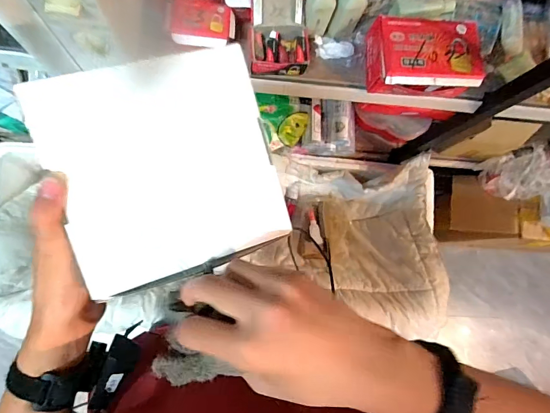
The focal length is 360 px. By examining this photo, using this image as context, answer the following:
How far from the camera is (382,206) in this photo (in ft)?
3.719

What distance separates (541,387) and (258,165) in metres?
2.378

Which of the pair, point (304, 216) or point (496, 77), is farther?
point (304, 216)

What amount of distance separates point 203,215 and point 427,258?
894mm

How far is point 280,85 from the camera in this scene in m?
0.677

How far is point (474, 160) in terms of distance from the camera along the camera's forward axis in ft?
3.651

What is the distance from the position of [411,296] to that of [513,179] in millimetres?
439

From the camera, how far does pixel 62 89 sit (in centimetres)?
26.5

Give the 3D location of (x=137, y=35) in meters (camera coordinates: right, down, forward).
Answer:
(-0.195, -0.240, 0.507)

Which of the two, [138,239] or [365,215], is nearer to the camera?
[138,239]

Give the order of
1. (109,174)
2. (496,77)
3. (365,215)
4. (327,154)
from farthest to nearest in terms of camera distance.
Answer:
(365,215) > (327,154) > (496,77) > (109,174)

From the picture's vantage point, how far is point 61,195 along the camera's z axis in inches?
10.32

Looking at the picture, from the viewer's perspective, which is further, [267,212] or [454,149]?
[454,149]

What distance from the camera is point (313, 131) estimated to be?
98.0 cm

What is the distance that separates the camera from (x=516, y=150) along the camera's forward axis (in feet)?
3.525

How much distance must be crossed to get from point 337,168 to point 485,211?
53.8 centimetres

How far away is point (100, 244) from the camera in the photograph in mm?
277

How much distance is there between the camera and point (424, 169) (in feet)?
3.328

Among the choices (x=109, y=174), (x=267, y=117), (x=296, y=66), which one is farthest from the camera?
(x=267, y=117)

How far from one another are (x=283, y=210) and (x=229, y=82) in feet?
0.390

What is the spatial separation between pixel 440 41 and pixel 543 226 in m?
0.871

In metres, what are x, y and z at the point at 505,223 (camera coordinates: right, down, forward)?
(0.740, 0.056, 1.160)

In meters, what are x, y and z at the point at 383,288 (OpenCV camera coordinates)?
(0.319, 0.244, 1.049)
